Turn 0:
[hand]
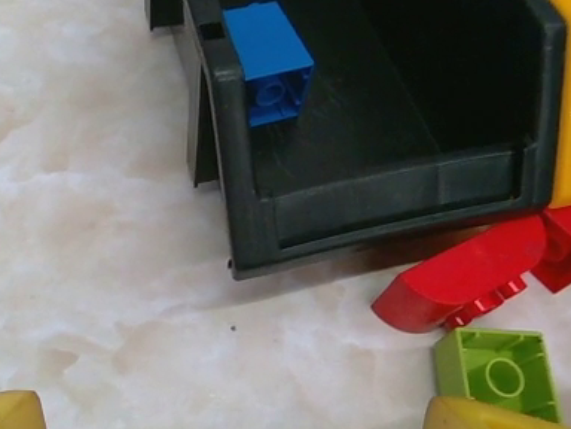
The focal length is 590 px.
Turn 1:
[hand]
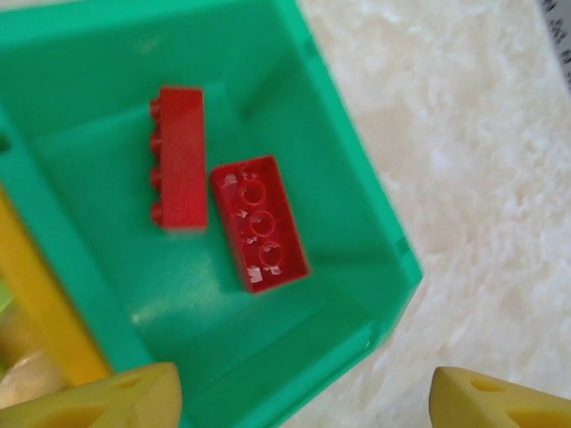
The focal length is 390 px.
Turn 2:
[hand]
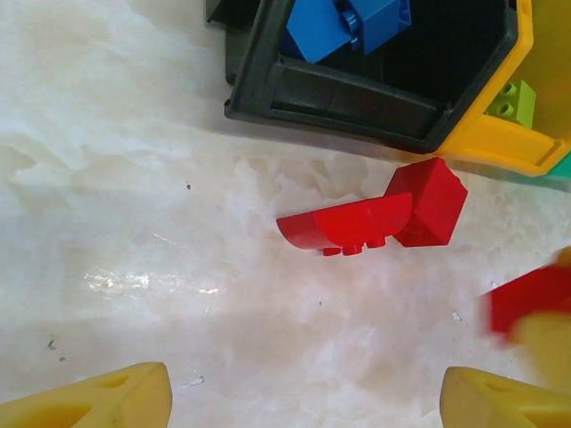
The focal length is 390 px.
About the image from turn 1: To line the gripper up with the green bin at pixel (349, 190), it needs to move 2 cm right.
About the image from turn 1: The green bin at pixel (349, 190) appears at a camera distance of 17 cm.
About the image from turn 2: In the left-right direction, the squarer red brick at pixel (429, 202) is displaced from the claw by 7 cm right.
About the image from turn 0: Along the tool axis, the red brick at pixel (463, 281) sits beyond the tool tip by 10 cm.
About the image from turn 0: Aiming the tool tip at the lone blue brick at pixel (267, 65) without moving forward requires 1 cm right and 2 cm up.
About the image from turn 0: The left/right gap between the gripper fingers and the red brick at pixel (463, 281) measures 8 cm right.
